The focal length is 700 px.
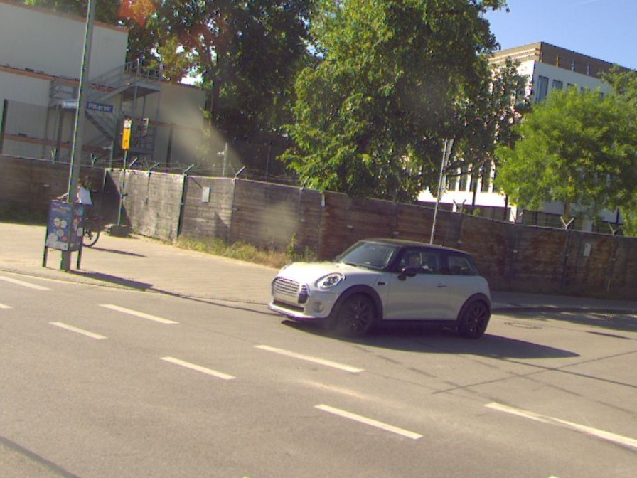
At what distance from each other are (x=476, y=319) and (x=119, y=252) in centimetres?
1023

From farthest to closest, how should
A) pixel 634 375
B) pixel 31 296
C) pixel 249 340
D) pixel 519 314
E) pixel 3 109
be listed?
pixel 3 109 > pixel 519 314 > pixel 31 296 > pixel 634 375 > pixel 249 340

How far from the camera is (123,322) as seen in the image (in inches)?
356

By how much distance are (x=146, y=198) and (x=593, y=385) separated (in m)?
18.5

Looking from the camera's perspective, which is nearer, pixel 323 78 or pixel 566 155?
pixel 323 78

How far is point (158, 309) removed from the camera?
10.6 m

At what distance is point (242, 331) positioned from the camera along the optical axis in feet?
31.0

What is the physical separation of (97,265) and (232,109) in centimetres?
3858

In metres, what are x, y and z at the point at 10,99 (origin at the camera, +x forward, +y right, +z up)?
(31.66, -13.47, 5.93)

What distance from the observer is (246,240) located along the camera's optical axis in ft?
66.7

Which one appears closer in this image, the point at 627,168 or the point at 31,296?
the point at 31,296

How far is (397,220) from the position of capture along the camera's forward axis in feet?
65.4

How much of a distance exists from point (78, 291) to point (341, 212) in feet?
29.5

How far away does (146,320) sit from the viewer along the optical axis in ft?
30.9

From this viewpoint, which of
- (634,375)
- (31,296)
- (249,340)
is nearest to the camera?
(249,340)

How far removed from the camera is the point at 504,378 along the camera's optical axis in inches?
324

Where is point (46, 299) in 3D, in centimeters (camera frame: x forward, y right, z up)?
(1018, -382, -82)

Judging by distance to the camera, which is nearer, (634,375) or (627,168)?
(634,375)

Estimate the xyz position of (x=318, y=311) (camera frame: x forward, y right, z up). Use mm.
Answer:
(9906, 22, -987)

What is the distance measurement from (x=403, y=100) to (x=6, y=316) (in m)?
13.1

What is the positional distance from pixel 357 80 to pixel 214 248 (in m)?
6.33

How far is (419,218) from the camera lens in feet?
66.7

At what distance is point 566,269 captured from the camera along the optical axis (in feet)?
77.7
